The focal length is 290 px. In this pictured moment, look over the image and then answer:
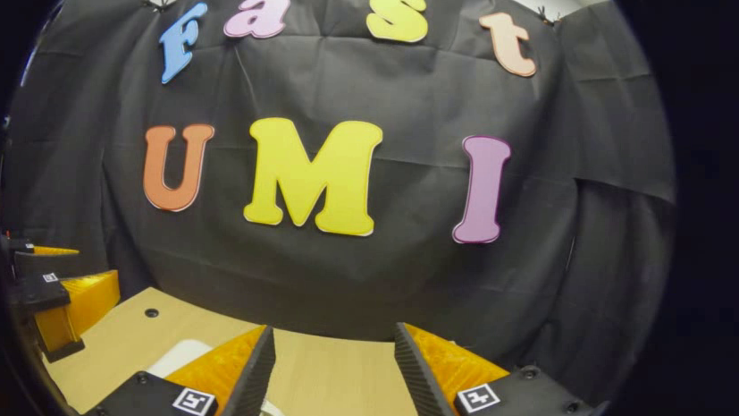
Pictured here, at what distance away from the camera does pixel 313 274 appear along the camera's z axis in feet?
2.386

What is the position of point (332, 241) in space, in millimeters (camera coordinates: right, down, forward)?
(-90, 94, 718)

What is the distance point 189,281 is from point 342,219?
21.71 inches

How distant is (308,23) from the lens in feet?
2.283

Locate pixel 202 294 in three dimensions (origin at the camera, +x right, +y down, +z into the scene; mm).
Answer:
(-520, 307, 773)

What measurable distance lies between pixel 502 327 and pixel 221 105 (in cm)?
117.9

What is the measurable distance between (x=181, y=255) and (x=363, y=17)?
0.989 meters

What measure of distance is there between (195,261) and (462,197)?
79.0cm

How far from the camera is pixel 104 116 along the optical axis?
2.448ft

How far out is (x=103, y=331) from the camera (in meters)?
0.473

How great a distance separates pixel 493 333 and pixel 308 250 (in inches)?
26.49

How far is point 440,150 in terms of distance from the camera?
0.707 metres

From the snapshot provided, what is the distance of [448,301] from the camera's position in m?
0.778

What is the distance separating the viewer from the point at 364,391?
0.566m

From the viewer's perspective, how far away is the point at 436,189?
2.311 ft

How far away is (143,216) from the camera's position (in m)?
0.780

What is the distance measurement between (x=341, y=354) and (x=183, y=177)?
75.4 cm

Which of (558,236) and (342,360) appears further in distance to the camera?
(558,236)

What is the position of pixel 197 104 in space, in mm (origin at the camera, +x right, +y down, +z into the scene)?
(-514, -380, 741)
